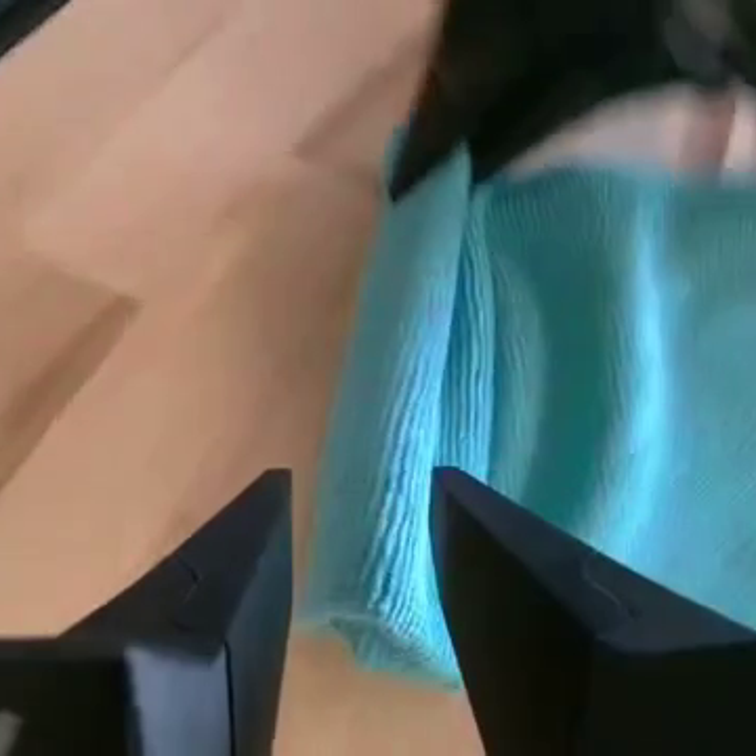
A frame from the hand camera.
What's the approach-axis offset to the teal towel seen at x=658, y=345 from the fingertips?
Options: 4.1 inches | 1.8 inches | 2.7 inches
2.7 inches

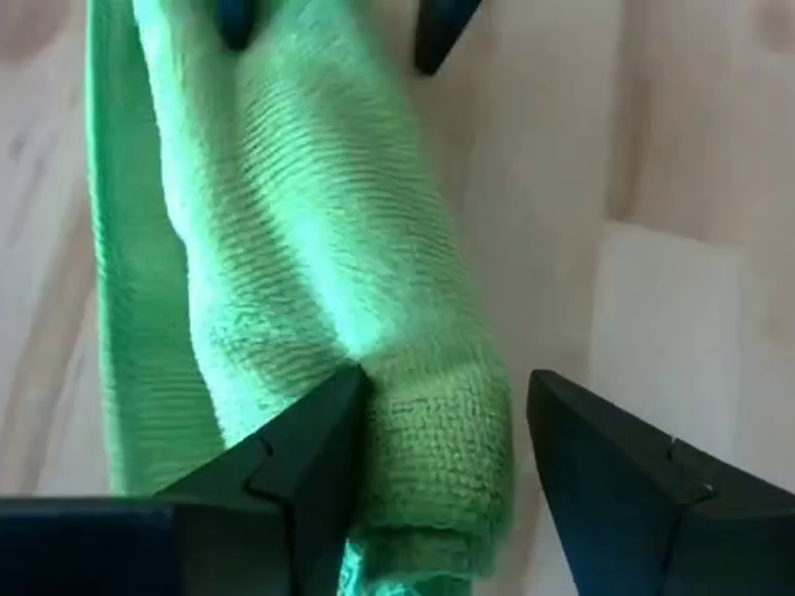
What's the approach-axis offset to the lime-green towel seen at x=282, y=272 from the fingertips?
0.4 inches

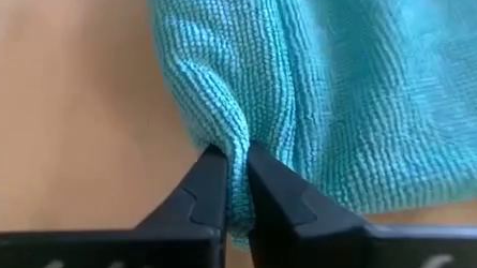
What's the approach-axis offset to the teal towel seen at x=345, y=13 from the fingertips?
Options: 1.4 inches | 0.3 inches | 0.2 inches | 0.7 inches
1.4 inches

